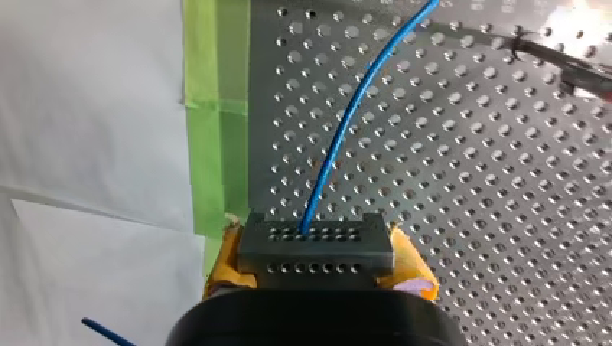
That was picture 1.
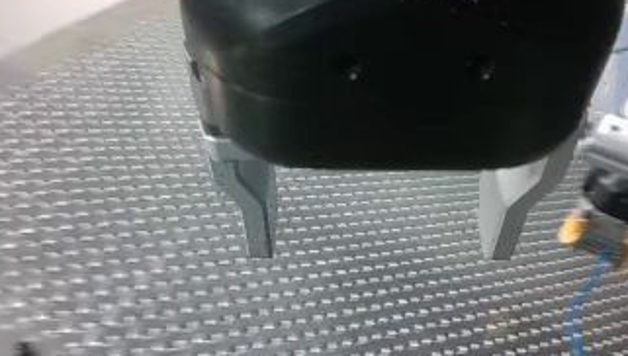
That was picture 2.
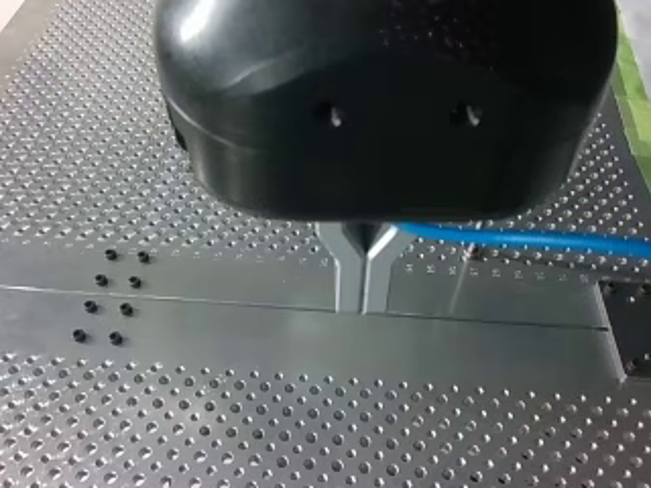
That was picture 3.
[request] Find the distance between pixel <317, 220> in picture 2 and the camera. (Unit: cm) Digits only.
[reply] 57.0
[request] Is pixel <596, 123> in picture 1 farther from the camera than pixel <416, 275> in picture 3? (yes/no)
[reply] No.
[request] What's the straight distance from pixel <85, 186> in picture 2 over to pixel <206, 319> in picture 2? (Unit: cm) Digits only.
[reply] 17.1
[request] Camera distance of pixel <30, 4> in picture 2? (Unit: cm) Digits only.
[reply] 167.5
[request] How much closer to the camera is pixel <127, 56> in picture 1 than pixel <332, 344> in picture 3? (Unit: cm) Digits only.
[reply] 17.8
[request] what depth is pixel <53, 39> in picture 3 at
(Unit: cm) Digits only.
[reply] 81.8
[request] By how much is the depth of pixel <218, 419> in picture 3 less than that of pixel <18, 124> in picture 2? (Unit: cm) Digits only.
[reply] 9.7
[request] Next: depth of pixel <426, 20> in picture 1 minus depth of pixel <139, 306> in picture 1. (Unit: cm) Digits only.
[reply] -15.0
